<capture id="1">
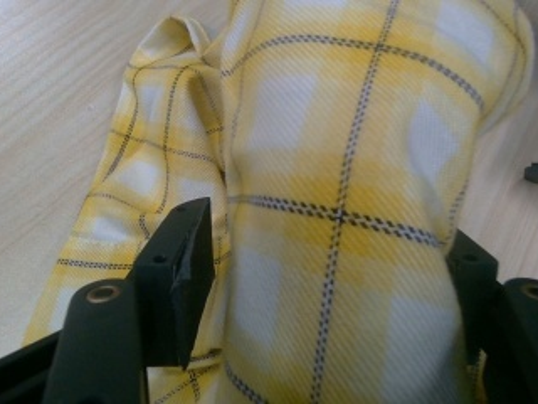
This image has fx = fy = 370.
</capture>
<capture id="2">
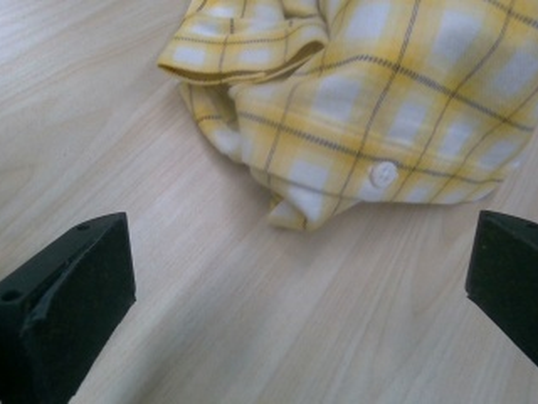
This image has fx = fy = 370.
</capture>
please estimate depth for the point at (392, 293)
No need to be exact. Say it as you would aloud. Sixteen centimetres.
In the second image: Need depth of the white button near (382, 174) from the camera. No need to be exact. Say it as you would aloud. Fourteen centimetres.
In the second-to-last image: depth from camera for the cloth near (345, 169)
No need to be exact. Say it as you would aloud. Seven centimetres.
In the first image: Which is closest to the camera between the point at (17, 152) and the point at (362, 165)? The point at (362, 165).
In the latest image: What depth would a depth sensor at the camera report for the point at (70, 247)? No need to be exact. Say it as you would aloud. Seven centimetres.
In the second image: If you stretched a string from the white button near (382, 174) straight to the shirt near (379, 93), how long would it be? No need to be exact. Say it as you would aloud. Three centimetres.
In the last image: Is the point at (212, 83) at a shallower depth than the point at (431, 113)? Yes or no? No.
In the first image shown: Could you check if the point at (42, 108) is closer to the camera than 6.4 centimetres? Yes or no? No.
